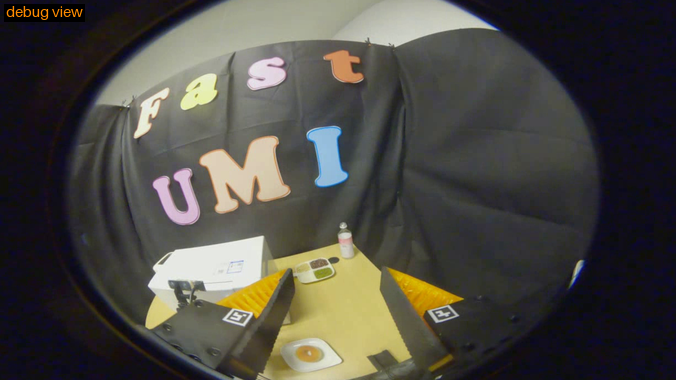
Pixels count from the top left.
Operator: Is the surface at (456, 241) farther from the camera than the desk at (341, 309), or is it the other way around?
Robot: The surface at (456, 241) sits farther back.
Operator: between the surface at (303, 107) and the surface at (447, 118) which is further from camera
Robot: The surface at (303, 107) lies farther out.
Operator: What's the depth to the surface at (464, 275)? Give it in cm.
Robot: Approximately 55 cm.
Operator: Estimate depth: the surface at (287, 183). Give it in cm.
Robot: The camera is 74 cm from the surface at (287, 183).
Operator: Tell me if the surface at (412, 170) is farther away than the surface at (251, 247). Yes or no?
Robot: Yes
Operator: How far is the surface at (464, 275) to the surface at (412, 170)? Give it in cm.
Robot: My estimate is 64 cm.
